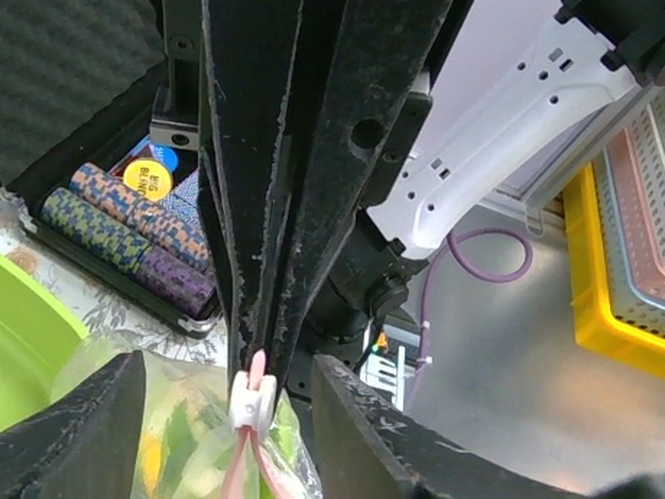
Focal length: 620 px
(1) Is the point at (308, 378) set back farther from the camera than the point at (655, 154)?
(1) Yes (2) No
Solution: 2
(2) camera to the point at (304, 397) distance pls
(1) 56.1 cm (2) 30.5 cm (3) 16.6 cm (4) 103.0 cm
Solution: 1
(3) Who's farther from the camera here, the point at (657, 303) or the point at (438, 6)?
(1) the point at (438, 6) (2) the point at (657, 303)
Solution: 2
(4) From where the camera sits, does the point at (87, 23) lie nearer than the point at (360, 483)?
(1) No (2) Yes
Solution: 1
